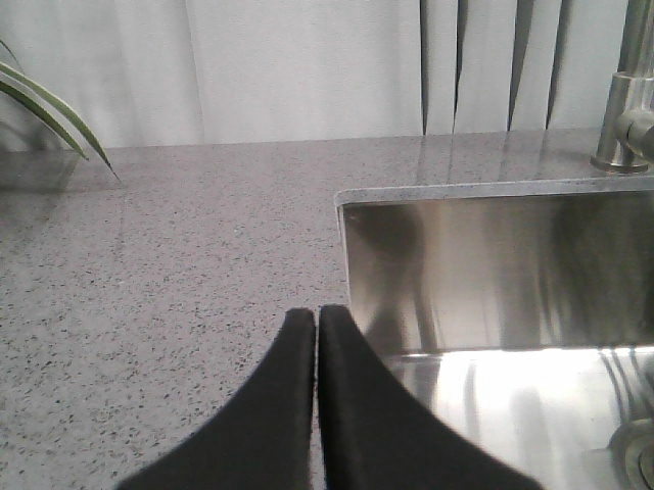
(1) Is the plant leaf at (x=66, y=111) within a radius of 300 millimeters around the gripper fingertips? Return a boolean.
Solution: false
